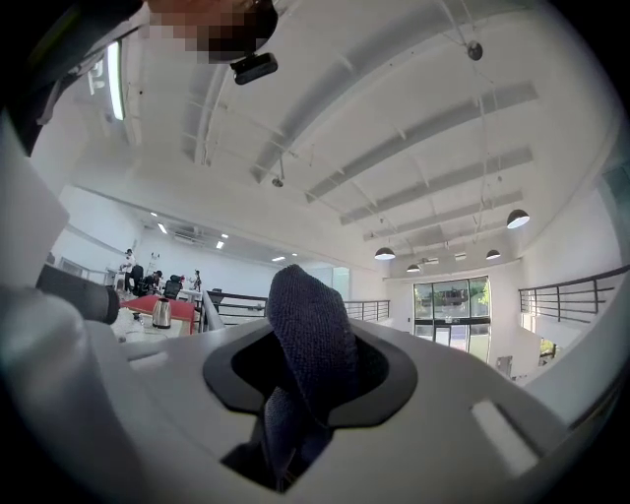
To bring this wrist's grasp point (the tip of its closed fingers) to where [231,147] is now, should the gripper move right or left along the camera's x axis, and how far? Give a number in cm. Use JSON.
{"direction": "left", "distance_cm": 145.0}

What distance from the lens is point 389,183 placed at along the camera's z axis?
2949 mm

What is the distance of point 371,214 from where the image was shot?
3.820m

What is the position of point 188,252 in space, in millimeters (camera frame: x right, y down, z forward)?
(-5509, 248, 5499)

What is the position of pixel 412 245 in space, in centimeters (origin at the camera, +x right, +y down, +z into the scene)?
(385.7, -5.2, 506.6)

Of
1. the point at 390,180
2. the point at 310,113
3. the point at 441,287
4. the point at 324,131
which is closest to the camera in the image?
the point at 310,113

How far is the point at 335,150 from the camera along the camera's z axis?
7.887 feet

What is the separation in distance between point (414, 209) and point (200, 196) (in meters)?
4.952

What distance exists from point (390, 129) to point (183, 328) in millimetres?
3753

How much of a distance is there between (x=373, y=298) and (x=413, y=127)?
575.4 centimetres

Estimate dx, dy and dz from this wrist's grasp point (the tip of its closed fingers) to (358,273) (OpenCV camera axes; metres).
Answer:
(1.689, 0.897, 5.094)

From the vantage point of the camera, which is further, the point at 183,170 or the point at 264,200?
the point at 264,200

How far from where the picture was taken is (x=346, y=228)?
4.969m

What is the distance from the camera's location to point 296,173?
9.765 ft

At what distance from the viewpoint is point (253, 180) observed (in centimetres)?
303.6

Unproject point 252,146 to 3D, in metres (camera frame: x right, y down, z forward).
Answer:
(-1.060, -1.790, 2.240)

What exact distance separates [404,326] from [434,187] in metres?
5.734

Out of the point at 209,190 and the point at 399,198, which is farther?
the point at 399,198

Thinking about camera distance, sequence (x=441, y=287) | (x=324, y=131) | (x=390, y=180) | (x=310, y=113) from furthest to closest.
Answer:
1. (x=441, y=287)
2. (x=390, y=180)
3. (x=324, y=131)
4. (x=310, y=113)

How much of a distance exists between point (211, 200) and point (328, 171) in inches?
94.75

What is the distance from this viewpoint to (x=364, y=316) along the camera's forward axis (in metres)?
5.068

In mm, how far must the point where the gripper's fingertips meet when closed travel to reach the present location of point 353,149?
2965

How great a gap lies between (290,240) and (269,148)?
2012mm

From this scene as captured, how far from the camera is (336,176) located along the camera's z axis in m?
3.043

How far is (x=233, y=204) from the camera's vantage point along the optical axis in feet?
8.928

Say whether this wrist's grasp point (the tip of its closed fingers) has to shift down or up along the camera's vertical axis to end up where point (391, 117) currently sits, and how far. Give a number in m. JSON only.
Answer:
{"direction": "up", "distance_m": 1.993}

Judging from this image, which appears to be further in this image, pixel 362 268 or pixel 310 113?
pixel 362 268
